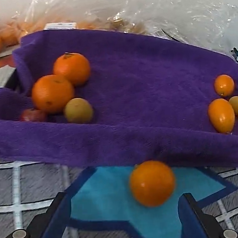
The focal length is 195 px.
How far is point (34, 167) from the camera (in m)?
0.145
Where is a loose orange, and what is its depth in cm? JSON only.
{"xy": [152, 183], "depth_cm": 12.9}
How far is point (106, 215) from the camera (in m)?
0.134
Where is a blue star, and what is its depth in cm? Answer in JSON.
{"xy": [127, 210], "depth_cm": 13.9}
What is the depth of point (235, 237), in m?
0.067
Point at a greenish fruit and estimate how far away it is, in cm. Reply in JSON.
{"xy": [78, 111], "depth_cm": 16.3}
